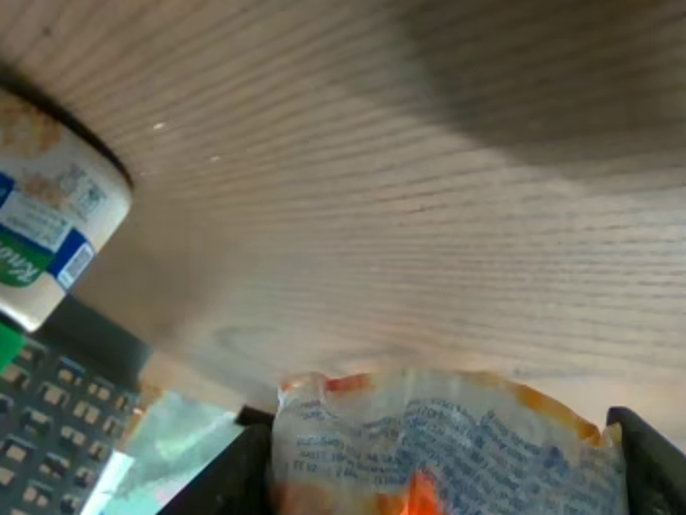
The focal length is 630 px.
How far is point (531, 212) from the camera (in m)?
0.135
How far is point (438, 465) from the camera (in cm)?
7.8
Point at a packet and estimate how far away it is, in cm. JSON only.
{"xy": [447, 479], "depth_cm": 7.8}
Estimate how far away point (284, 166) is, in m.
0.166
